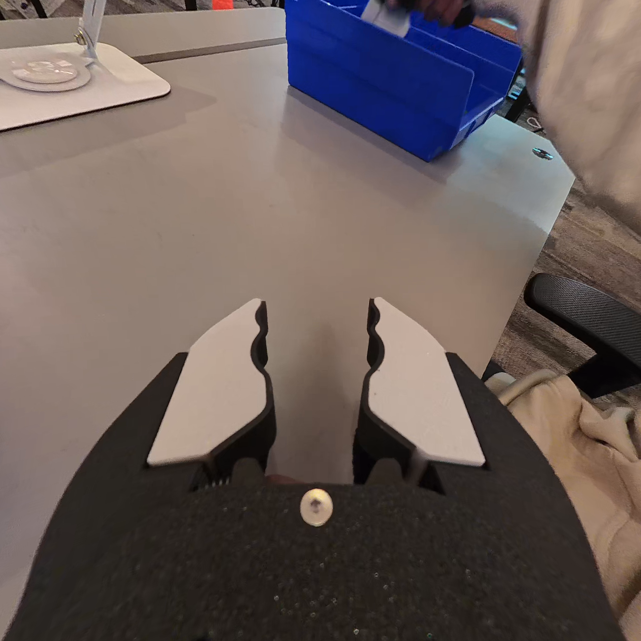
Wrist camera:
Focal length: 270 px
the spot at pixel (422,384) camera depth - 79 millimeters
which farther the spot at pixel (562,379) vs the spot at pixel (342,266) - the spot at pixel (562,379)
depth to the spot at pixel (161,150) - 291 millimeters
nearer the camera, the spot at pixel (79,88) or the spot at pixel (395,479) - the spot at pixel (395,479)
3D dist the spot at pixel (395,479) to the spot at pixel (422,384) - 31 millimeters
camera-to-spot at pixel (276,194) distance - 287 millimeters
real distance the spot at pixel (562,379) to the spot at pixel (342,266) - 294 millimeters
